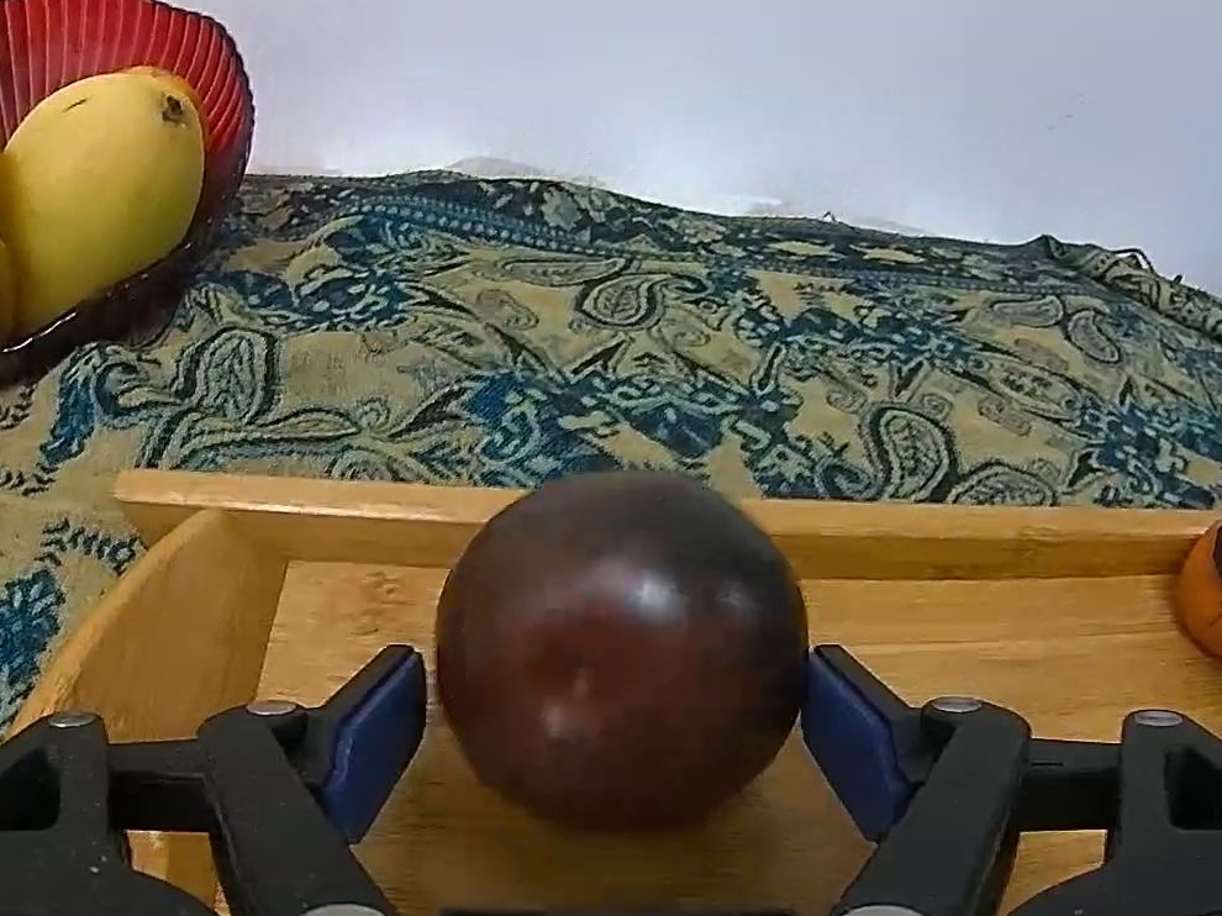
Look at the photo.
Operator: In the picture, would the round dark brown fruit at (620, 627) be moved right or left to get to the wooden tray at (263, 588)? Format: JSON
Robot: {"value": "left"}
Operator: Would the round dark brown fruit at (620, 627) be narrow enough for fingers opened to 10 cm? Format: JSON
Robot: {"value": true}
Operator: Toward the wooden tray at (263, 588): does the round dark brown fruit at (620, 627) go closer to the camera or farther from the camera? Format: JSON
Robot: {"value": "farther"}
